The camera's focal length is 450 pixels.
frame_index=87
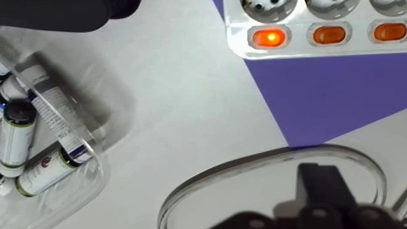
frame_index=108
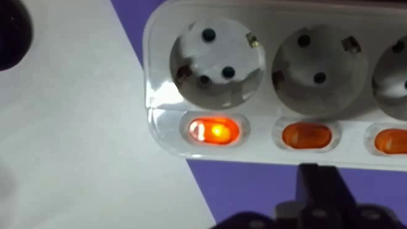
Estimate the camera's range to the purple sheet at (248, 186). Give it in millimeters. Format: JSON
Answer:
{"value_mm": 254}
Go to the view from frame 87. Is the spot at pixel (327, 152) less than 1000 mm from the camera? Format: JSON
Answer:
{"value": true}
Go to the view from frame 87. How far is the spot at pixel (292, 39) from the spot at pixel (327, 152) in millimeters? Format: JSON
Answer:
{"value_mm": 126}
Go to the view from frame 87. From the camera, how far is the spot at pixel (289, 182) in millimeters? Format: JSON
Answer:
{"value_mm": 414}
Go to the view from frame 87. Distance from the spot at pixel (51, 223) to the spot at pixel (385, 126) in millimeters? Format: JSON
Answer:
{"value_mm": 312}
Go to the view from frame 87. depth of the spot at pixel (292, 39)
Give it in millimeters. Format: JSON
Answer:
{"value_mm": 315}
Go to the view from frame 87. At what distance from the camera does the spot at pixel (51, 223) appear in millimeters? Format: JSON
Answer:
{"value_mm": 419}
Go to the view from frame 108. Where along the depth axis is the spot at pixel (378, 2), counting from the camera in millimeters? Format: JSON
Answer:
{"value_mm": 185}
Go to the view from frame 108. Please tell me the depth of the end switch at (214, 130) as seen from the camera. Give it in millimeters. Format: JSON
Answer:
{"value_mm": 201}
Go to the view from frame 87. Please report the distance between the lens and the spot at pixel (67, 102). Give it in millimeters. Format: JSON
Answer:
{"value_mm": 373}
